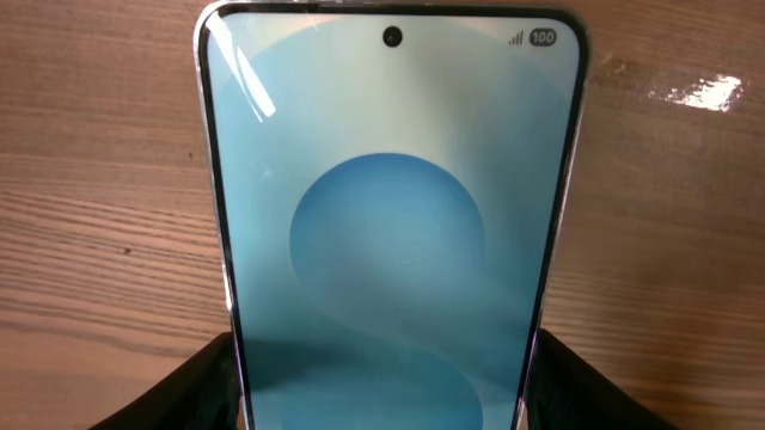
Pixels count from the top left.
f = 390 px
vertical gripper jog to the phone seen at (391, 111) in wrist frame - Up: 58 millimetres
